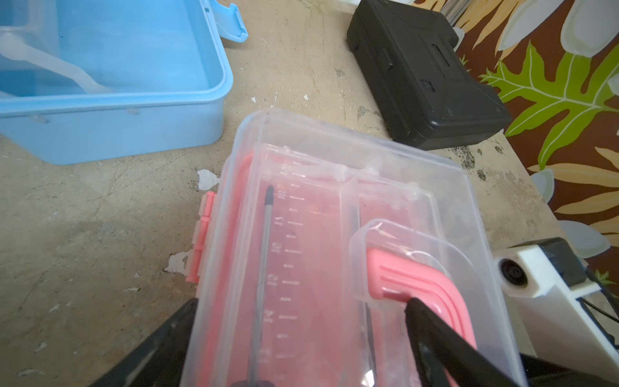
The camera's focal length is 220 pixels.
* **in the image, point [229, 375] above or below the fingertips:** Below
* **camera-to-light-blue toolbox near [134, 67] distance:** 22.5 cm
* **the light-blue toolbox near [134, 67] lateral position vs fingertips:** Left by 18.0 cm
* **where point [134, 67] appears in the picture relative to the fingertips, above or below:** Above
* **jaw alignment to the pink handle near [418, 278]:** Right by 5.5 cm and up by 0.4 cm
